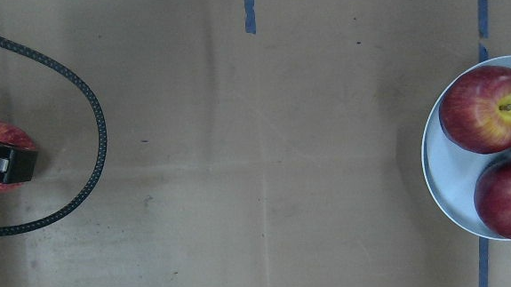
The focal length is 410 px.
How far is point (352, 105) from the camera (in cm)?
42.0
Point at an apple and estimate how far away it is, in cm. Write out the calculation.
Pixel: (486, 107)
Edges: (486, 66), (486, 153)
Apparent span = 153 − 66 = 87 px
Physical span ≈ 7.7 cm
Distance = focal length × physical span / apparent span = 410 × 7.7 / 87 = 36.3 cm
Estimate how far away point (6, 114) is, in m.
0.416
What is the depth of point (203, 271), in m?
0.434
